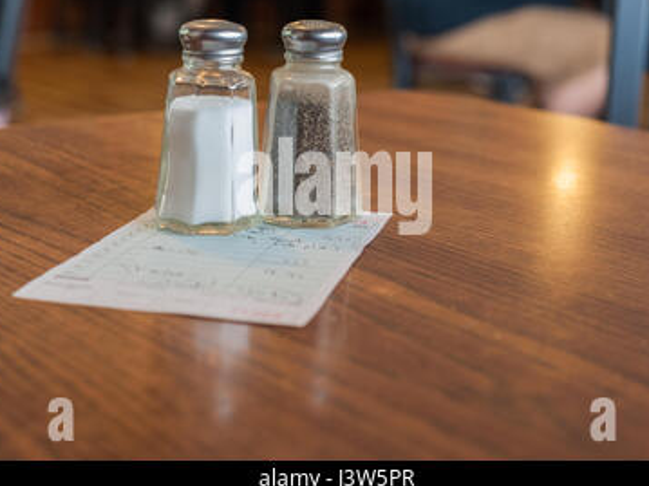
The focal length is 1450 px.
Prompt: Edge to edge, how wide is the salt shaker at <208, 134> in centimeters? Format: JSON
Response: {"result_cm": 4.4}

Prompt: Please determine how far apart the salt shaker at <208, 134> and the perforated shaker lid at <212, 38> are. (in centimeters) Format: JSON
Response: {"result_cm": 4.7}

Prompt: I need the length of the perforated shaker lid at <212, 38>. (in centimeters) Format: JSON
Response: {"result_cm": 3.1}

Prompt: length the metal shaker cap at <315, 38> please
(in centimeters) Format: JSON
Response: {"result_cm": 3.0}

